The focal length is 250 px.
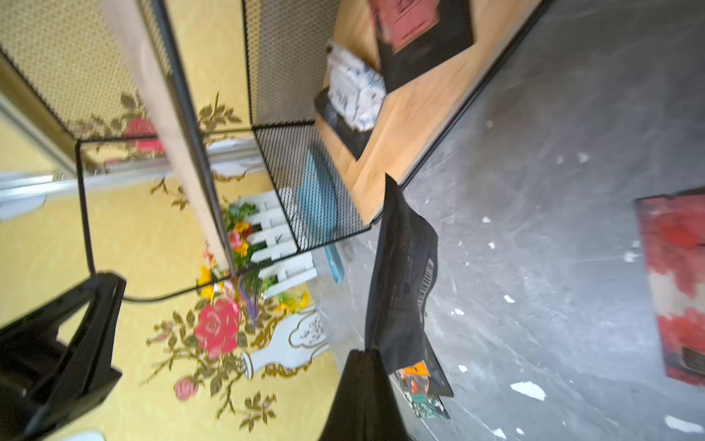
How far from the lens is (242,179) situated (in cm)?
75.8

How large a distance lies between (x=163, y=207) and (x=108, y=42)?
36.5 centimetres

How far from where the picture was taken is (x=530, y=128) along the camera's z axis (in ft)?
0.45

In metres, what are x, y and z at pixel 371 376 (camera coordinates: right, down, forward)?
(0.003, 0.041, 0.071)

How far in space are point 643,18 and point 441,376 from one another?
0.941ft

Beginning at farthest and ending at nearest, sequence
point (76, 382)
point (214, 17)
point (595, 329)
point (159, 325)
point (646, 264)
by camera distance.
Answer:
point (159, 325) > point (214, 17) > point (76, 382) > point (595, 329) > point (646, 264)

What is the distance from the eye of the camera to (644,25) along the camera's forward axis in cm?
9.6

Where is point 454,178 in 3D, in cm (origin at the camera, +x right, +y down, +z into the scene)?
(7.1, -3.1, 18.8)

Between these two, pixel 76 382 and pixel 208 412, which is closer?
pixel 76 382

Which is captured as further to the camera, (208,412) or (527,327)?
(208,412)

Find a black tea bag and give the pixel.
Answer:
(404, 274)

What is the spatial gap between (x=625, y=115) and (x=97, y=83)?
0.71 meters

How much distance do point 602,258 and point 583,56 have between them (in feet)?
0.30

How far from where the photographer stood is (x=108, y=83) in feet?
1.51

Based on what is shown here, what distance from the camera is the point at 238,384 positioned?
23.35 inches

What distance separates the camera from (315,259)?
54.2 centimetres

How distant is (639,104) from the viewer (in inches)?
4.04

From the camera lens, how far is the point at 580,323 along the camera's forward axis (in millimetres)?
143
